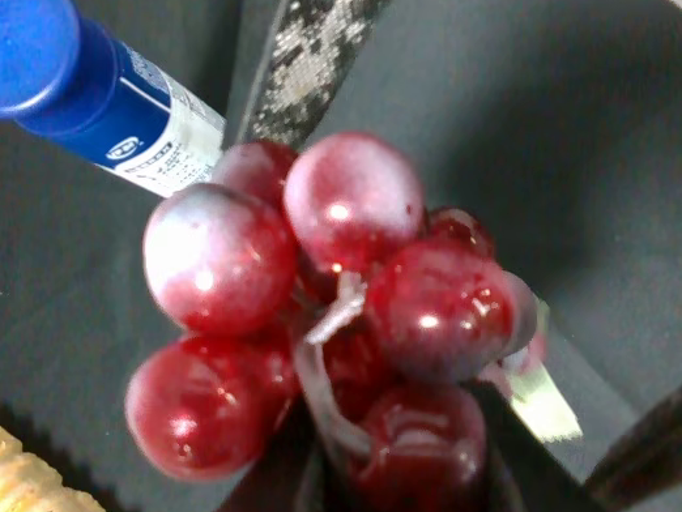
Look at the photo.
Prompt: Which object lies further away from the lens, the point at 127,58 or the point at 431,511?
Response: point at 127,58

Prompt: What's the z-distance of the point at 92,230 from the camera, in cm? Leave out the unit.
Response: 41.6

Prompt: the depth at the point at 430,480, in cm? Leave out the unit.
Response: 9.0

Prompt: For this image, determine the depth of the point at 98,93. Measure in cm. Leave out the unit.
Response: 25.8

